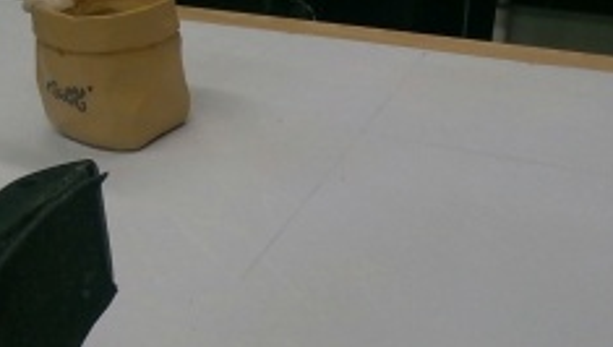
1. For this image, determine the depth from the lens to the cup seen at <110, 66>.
29.6 centimetres.
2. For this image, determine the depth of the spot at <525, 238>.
24.8 centimetres.
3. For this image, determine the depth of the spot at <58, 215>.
7.7 centimetres.
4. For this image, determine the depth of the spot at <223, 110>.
36.7 centimetres.
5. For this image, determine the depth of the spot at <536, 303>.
21.4 centimetres.
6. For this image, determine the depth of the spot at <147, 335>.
20.8 centimetres.
